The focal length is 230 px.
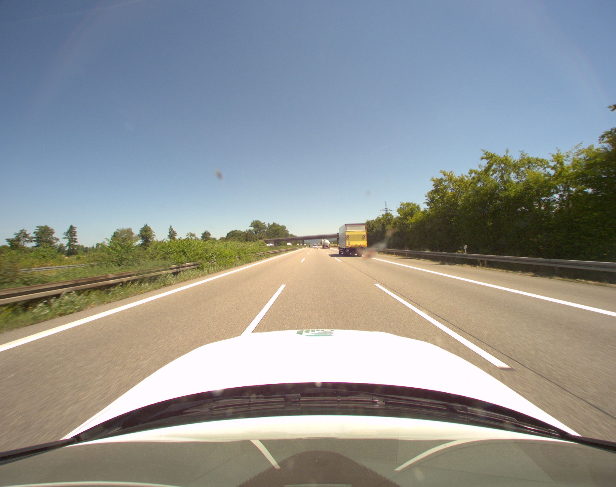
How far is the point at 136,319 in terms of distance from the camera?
4.81 meters

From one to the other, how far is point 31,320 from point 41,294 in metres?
0.86

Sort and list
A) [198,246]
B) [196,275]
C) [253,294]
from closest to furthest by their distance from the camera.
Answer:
[253,294] → [196,275] → [198,246]

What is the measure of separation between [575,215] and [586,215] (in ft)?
1.45

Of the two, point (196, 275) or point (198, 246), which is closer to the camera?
point (196, 275)

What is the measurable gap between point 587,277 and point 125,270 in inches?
732

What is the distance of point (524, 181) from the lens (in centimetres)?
1404

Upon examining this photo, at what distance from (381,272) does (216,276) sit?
836 centimetres

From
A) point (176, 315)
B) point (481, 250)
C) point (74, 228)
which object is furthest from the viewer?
point (74, 228)

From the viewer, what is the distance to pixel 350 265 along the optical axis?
53.3 feet

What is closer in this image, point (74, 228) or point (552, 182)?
point (552, 182)

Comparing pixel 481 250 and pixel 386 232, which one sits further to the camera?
pixel 386 232

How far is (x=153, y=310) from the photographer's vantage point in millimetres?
5519

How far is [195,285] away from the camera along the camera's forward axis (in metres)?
8.82

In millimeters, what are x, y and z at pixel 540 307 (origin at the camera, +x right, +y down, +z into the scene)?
(5177, 1462, 5238)

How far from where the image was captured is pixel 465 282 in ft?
28.1

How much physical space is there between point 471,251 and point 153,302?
20153 mm

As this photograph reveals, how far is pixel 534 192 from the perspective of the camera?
13195 millimetres

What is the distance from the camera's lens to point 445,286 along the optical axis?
7803mm

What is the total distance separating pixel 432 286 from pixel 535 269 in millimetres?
9485

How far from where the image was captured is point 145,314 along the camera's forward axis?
5.23 metres

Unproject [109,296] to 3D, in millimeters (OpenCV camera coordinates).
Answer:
(-5920, 1561, 6738)

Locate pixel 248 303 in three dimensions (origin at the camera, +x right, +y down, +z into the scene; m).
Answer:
(-1.66, 1.58, 6.04)
